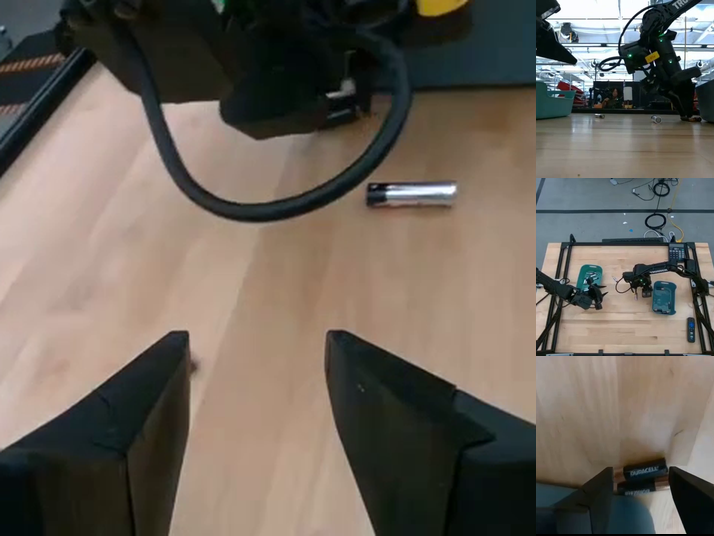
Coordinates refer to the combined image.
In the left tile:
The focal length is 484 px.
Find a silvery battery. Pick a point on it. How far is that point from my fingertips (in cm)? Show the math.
Where the fingertips would meet: pixel (262, 357), depth ≈ 11.0 cm
Silvery battery: pixel (413, 192), depth ≈ 27.6 cm
Forward = object depth − fingertip depth = 27.6 − 11.0 = 16.6 cm
Right of the fingertips ≈ 10.2 cm
Down from the fingertips ≈ -6.5 cm
Straight-line distance = √(forward² + right² + down²) = √(16.6² + 10.2² + (-6.5)²) = 20.5 cm
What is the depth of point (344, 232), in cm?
28.7
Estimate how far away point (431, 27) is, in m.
0.233
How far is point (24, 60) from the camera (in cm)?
345.4
